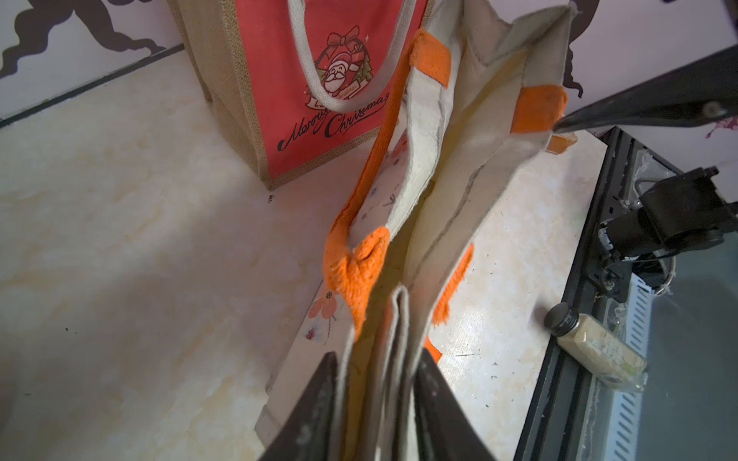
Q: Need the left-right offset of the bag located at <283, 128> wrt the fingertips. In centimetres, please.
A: Left: 10.7 cm
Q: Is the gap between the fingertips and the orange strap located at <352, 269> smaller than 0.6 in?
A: No
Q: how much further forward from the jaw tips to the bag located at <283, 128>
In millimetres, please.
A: ~262 mm
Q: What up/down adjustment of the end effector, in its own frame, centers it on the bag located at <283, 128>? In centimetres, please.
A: Up: 4.0 cm
